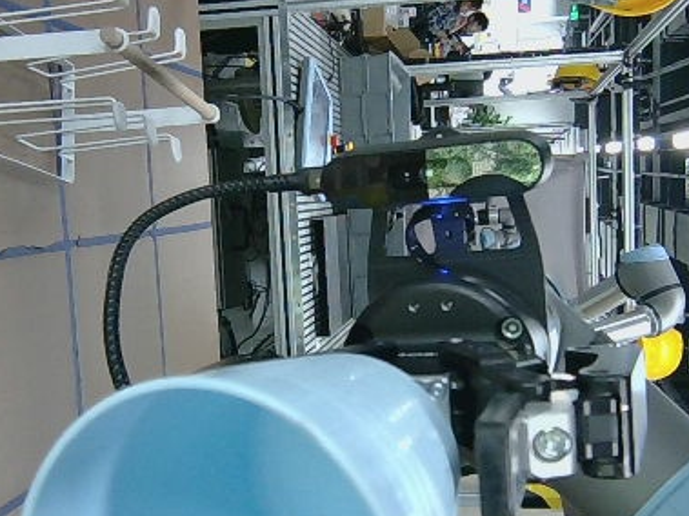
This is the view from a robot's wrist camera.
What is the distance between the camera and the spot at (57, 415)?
The depth is 888 mm.
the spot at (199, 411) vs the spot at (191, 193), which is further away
The spot at (191, 193), it's more distant.
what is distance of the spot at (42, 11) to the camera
It's roughly 845 mm from the lens.
